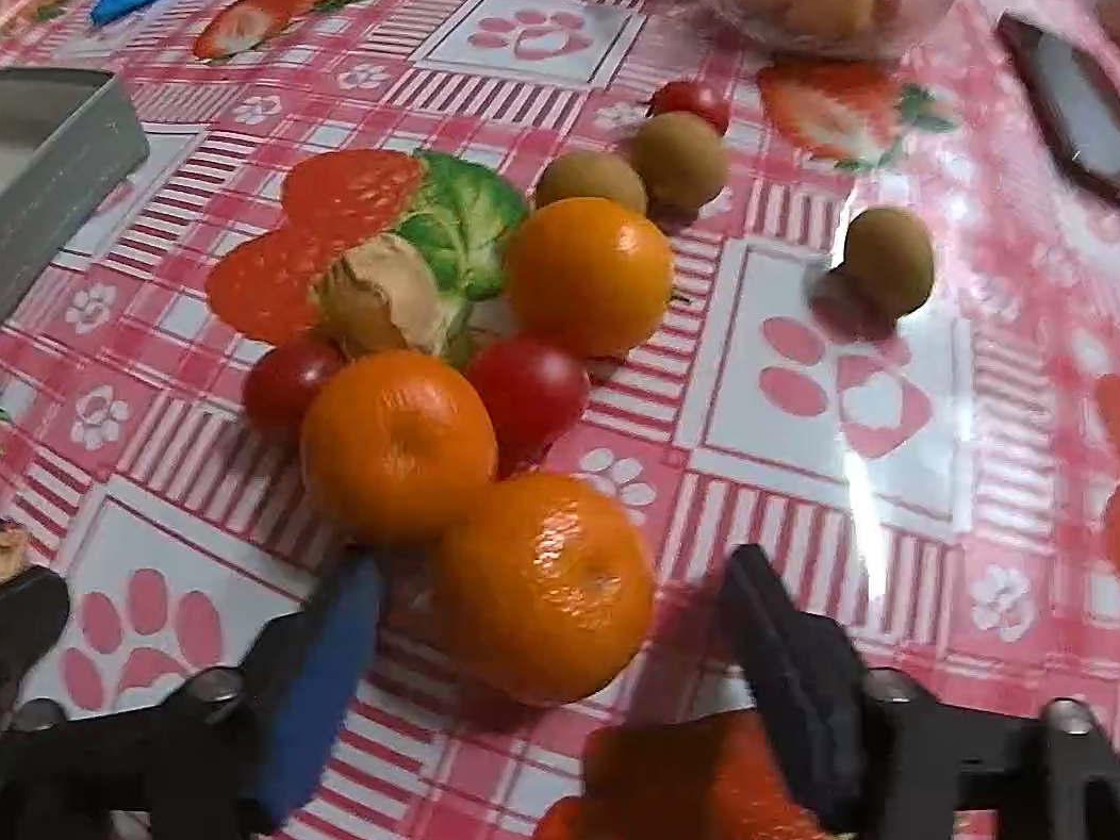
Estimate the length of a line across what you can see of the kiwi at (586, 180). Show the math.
Real span ≈ 2.5 cm
Endpoints: (540, 178), (643, 184)
Span in pixels = √((643 − 540)² + (184 − 178)²) = 103 px
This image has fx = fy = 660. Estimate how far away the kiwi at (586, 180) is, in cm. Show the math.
Distance = focal length × real span ÷ span in pixels = 660 × 2.5 ÷ 103 = 16.0 cm
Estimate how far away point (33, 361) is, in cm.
14.8
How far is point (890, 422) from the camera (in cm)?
13.9
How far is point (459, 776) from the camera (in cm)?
10.1
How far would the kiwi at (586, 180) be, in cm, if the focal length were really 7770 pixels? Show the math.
Distance = focal length × real span ÷ span in pixels = 7770 × 2.5 ÷ 103 = 188.6 cm
